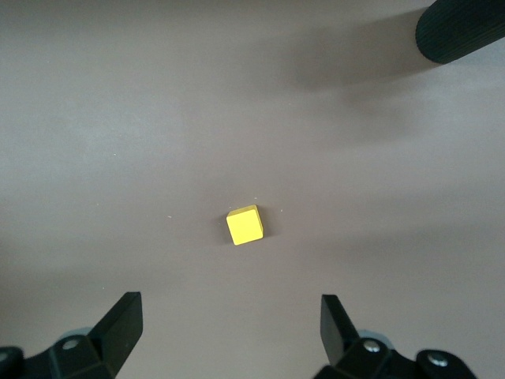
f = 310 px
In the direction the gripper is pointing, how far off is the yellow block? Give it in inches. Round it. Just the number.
13
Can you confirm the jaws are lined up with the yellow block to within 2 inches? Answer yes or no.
Yes
